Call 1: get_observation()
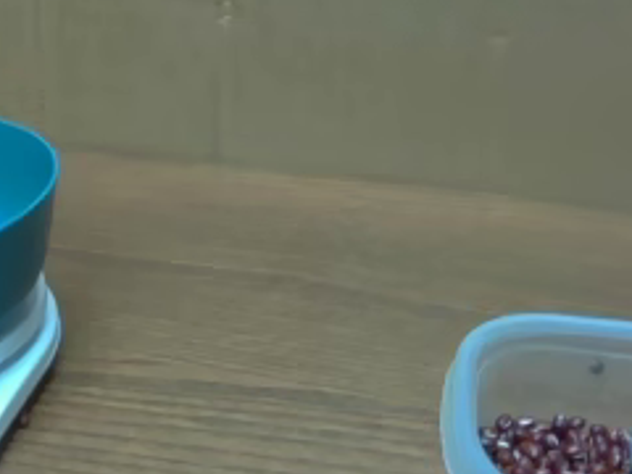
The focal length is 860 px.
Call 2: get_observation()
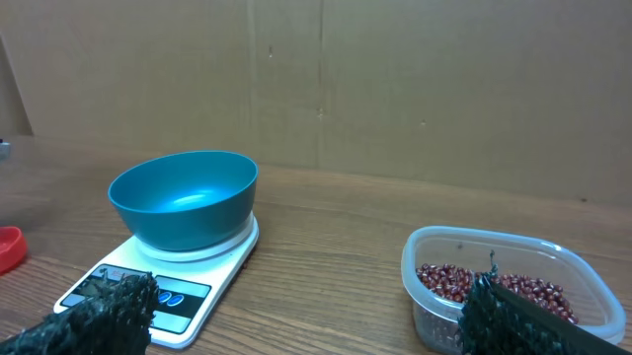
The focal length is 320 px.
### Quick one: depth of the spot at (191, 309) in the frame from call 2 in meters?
about 0.304 metres

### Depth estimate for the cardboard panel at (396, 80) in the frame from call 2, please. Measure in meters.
about 0.557 metres

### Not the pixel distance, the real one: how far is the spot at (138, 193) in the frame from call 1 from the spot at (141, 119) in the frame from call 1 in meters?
about 0.083 metres

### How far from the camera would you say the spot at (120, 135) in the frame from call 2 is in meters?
about 0.778 metres

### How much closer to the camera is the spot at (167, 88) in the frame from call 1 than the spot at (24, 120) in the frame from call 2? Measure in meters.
0.223 metres

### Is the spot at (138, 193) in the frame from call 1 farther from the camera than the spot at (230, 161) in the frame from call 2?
yes

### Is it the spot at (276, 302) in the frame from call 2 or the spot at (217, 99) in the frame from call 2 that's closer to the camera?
the spot at (276, 302) in the frame from call 2

